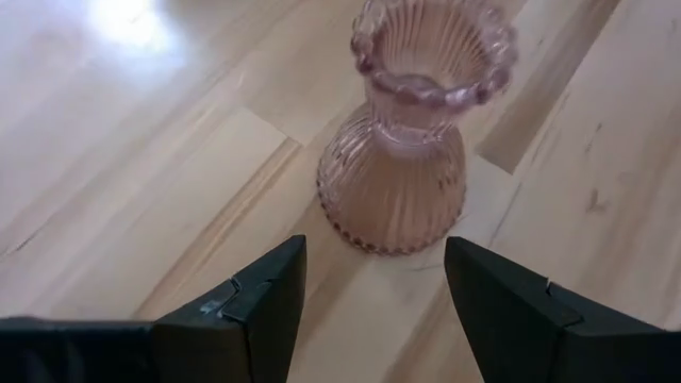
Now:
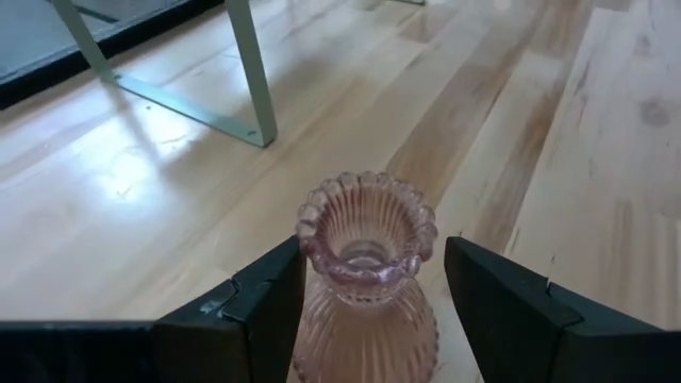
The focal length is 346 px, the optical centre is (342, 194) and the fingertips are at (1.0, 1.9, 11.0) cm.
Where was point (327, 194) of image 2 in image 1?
[386, 5]
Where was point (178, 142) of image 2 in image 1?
out of view
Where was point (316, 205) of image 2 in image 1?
[374, 18]
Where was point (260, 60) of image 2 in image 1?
out of view
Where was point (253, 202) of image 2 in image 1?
[280, 39]
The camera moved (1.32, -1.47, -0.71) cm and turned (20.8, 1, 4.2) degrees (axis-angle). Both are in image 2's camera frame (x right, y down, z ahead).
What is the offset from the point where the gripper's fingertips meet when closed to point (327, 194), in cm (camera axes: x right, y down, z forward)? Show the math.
Same point in image 1: (386, 5)
Lens distortion: small
Without the rotation = (386, 5) rotated by (-20.8, -1, -4.2) degrees = (367, 144)
Shift in y = 144 - 194 = -50 px
Pixels from centre = 144 - 194 = -50 px
Depth = (focal length * move down - pixels from centre * move ahead) / shift = (346 * (-1.47) - (-50) * (-0.71)) / (-50) = (-508.62 - 35.5) / (-50) = -544.12 / (-50) = 10.9 cm
Right of the camera = (x - centre x) * depth / focal length = (327 - 342) * 10.9 / 346 = -0.5 cm
Down from the camera = (y - centre y) * depth / focal length = (194 - 194) * 10.9 / 346 = 0.0 cm
Offset = (right, down, depth) - fingertips = (-0.5, 0.0, 10.9) - (1.0, 1.9, 11.0) = (-1.5, -1.9, -0.1) cm
Between the fingers? no
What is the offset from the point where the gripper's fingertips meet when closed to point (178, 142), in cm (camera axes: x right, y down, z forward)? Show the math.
Same point in image 1: out of view, so can't triangulate
Estimated depth ~ 26.5 cm
Right of the camera ~ -12.7 cm
Down from the camera ~ -4.1 cm
Offset = (right, down, depth) - fingertips = (-12.7, -4.1, 26.5) - (1.0, 1.9, 11.0) = (-13.7, -6.0, 15.5) cm
Between the fingers? no
